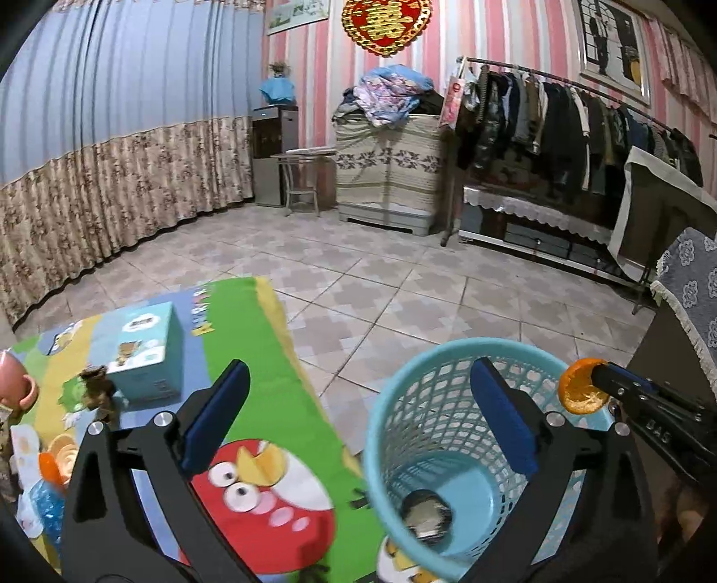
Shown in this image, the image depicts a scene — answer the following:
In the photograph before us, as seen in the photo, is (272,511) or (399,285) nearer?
(272,511)

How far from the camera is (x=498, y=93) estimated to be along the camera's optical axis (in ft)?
4.067

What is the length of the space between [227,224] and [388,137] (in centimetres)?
151.2

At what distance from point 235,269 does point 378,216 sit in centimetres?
109.9

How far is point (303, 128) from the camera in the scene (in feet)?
8.000

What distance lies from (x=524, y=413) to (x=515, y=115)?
5.866ft

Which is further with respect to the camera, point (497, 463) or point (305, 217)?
point (305, 217)

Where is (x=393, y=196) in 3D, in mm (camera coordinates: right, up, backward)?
(252, 636, -1897)

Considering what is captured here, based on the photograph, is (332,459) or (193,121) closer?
(332,459)

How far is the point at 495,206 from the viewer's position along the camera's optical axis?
1664 mm

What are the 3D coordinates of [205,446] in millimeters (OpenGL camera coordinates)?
(-48, -50, -66)

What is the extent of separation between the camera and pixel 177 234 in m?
2.006

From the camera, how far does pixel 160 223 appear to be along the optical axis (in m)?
1.971

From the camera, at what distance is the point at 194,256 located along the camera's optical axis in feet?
5.356

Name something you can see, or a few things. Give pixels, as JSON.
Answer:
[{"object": "basket", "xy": [426, 516]}]

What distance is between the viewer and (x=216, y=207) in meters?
2.450

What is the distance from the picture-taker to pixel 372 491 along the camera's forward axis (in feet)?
0.482

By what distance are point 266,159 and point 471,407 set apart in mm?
2750
